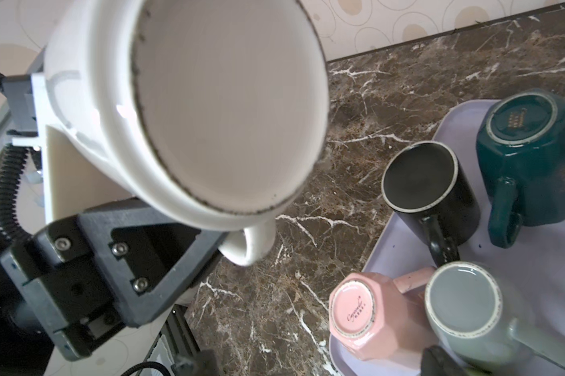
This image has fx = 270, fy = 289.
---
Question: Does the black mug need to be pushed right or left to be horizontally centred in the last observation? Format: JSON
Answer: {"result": "left"}

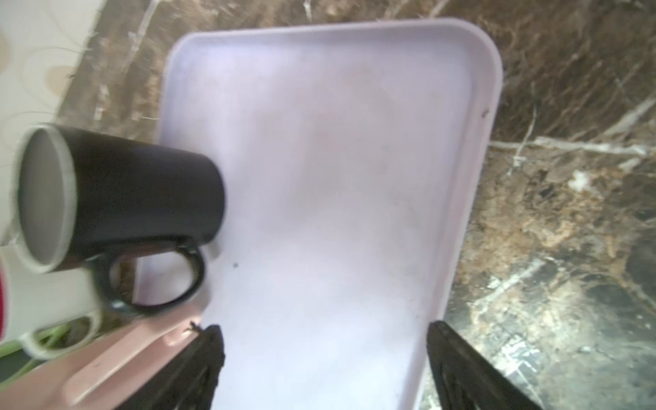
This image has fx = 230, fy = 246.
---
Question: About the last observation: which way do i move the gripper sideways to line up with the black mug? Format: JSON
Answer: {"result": "left"}

